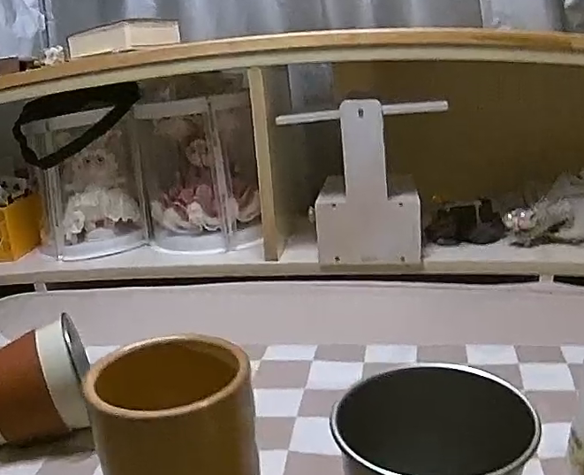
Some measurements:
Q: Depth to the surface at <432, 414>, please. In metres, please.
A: About 0.284 m.
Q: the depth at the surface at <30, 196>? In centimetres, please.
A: About 102.0 cm.
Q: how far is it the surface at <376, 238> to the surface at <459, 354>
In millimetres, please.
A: About 322 mm.
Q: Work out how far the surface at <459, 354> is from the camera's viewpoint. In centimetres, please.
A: About 50.7 cm.
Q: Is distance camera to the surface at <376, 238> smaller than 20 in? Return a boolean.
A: False
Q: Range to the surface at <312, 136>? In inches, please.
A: About 40.1 in.
